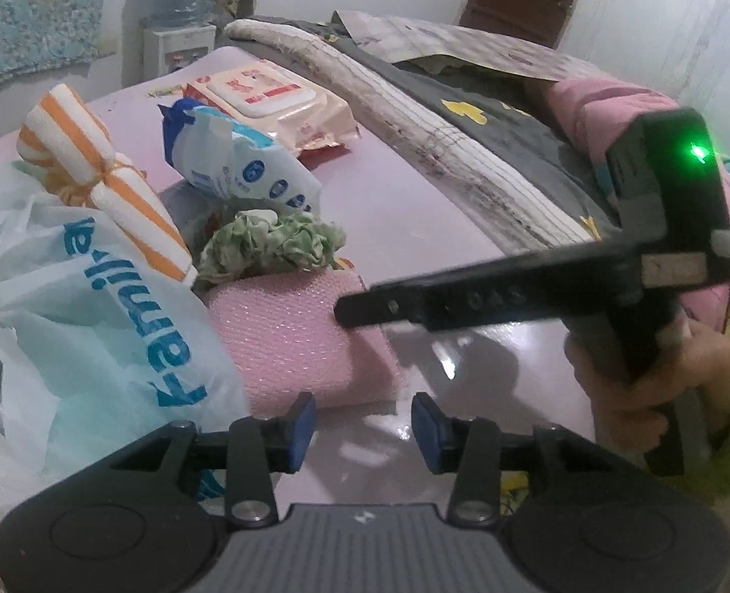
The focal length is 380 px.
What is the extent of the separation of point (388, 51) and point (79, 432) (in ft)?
2.04

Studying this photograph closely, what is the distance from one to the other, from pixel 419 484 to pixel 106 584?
17.1 centimetres

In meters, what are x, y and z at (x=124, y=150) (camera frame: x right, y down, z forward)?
(-0.250, -0.156, 0.315)

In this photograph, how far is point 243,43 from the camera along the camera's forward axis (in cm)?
52.5

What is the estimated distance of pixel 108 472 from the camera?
0.06 metres

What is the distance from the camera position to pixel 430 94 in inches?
17.18

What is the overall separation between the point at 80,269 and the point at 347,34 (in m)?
0.68

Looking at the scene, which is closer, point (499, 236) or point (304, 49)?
point (499, 236)

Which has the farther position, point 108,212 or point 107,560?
point 108,212

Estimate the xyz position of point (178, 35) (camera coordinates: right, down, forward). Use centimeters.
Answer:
(-73.7, -105.4, 110.4)

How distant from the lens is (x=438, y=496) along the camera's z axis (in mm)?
176

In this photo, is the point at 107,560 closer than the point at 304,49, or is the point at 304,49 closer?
the point at 107,560

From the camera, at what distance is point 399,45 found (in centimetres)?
52.1

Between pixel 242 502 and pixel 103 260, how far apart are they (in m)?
0.10

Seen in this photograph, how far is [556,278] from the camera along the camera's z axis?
119 millimetres

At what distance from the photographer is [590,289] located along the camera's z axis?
0.375 ft

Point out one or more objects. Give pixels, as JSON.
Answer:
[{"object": "white plastic bag", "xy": [87, 332]}]

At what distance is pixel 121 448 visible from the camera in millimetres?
75
